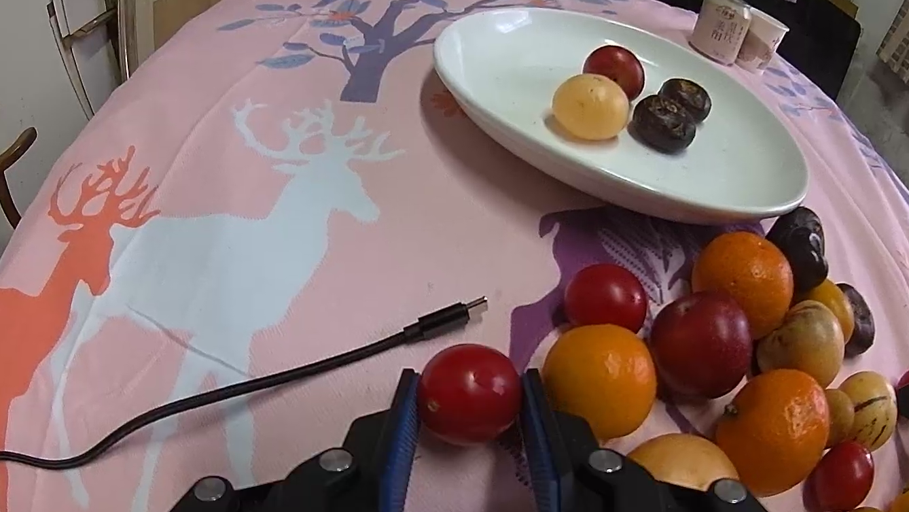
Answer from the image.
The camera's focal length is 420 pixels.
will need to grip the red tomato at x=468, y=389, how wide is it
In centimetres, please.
approximately 2.8 cm
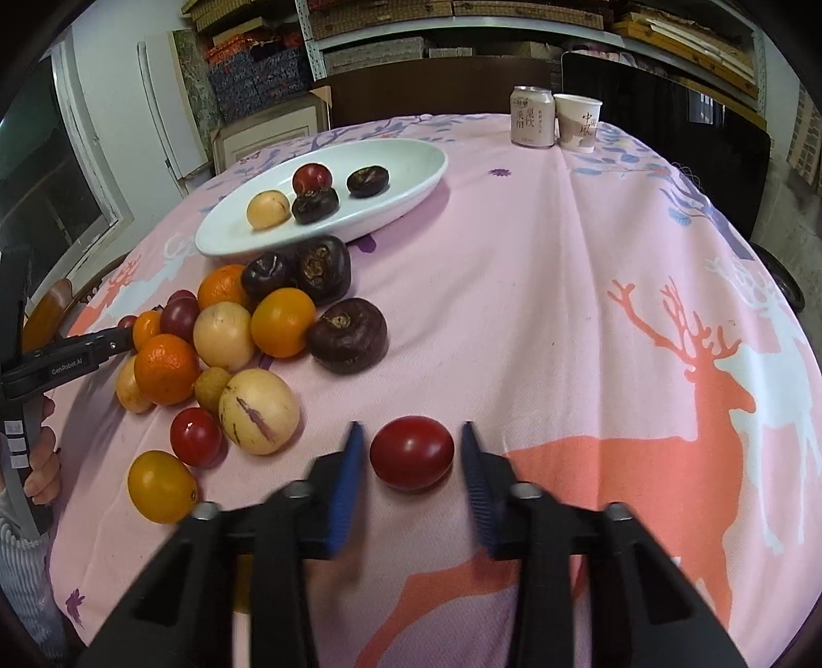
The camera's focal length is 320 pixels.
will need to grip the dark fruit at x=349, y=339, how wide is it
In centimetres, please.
approximately 3.9 cm
